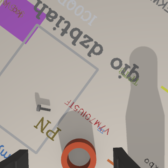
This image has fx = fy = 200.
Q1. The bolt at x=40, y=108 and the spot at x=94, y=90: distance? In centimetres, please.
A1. 8.1 centimetres or so.

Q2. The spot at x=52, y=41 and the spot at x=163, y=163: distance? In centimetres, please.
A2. 24.0 centimetres or so.

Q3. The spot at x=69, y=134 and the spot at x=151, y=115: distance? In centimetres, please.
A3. 12.2 centimetres or so.

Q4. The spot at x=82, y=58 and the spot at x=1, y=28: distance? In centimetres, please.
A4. 12.7 centimetres or so.

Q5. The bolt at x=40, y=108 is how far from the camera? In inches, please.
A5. I'd estimate 11.1 inches.

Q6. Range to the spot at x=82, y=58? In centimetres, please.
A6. That's 28.8 centimetres.

